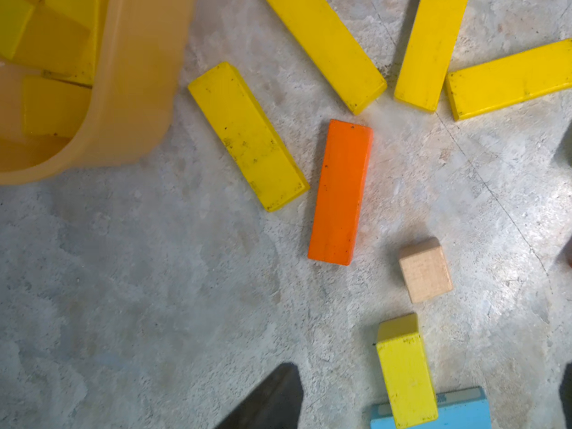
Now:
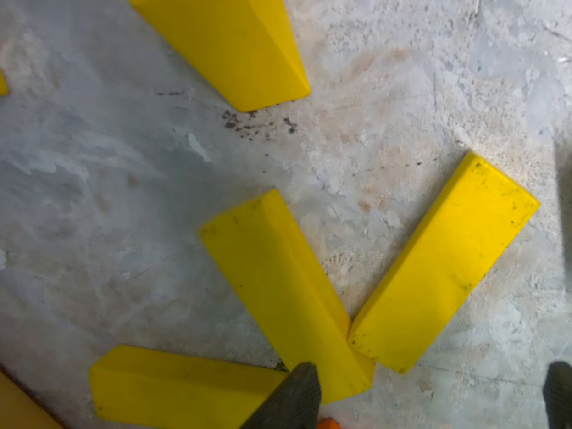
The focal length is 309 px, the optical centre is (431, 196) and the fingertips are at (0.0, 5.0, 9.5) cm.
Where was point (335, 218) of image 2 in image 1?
[482, 21]
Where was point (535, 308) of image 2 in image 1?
[533, 153]
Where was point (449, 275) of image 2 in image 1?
[523, 79]
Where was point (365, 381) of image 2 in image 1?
[436, 102]
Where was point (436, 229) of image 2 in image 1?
[531, 53]
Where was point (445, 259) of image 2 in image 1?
[527, 70]
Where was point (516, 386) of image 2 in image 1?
[491, 197]
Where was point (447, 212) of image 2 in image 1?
[545, 48]
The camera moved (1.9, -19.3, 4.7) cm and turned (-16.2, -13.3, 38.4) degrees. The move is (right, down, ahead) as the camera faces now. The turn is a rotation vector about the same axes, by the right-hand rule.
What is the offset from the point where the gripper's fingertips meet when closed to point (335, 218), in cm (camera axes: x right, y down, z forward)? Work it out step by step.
Same point in image 1: (482, 21)
Lens distortion: small
With the camera's turn undone = (482, 21) rotated by (16.2, 13.3, -38.4) degrees = (385, -139)
Parallax in y = -139 - 218 = -357 px
Pixels from centre = -139 - 196 = -335 px
Depth = (focal length · move down - pixels from centre · move ahead) / parallax = (309 · (-19.3) - (-335) · 4.7) / (-357) = (-5963.7 - (-1574.5)) / (-357) = -4389.2 / (-357) = 12.3 cm
Right of the camera = (x - centre x) · depth / focal length = (335 - 431) · 12.3 / 309 = -3.8 cm
Down from the camera = (y - centre y) · depth / focal length = (218 - 196) · 12.3 / 309 = 0.9 cm
Offset = (right, down, depth) - fingertips = (-3.8, 0.9, 12.3) - (0.0, 5.0, 9.5) = (-3.8, -4.1, 2.8) cm
Is that point where the fingertips would close? no
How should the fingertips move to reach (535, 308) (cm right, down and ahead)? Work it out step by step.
Same point in image 1: (533, 153)
Lens distortion: small
With the camera's turn undone = (533, 153) rotated by (16.2, 13.3, -38.4) degrees = (538, -42)
Parallax in y = -42 - 308 = -350 px
Pixels from centre = -42 - 196 = -238 px
Depth = (focal length · move down - pixels from centre · move ahead) / parallax = (309 · (-19.3) - (-238) · 4.7) / (-350) = (-5963.7 - (-1118.6)) / (-350) = -4845.1 / (-350) = 13.8 cm
Right of the camera ≈ 4.6 cm
Down from the camera ≈ 4.7 cm
Offset = (right, down, depth) - fingertips = (4.6, 4.7, 13.8) - (0.0, 5.0, 9.5) = (4.6, -0.3, 4.3) cm
Is that point where the fingertips would close? no
